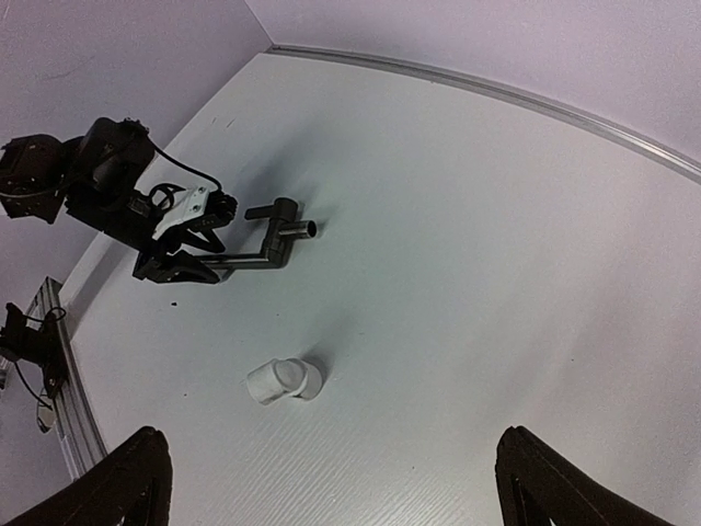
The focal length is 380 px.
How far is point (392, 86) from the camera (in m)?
0.507
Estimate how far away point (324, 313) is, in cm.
38.4
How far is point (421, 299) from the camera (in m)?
0.349
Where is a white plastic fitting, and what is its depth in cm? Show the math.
Pixel: (290, 377)
Opposite edges: (282, 361), (286, 396)
Span in pixels = sqrt((286 - 282)**2 + (396 - 361)**2) = 35 px
Actual span ~ 3.1 cm
Depth = focal length * actual span / span in pixels = 380 * 3.1 / 35 = 33.7 cm
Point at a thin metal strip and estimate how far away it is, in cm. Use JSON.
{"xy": [585, 121], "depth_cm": 36.2}
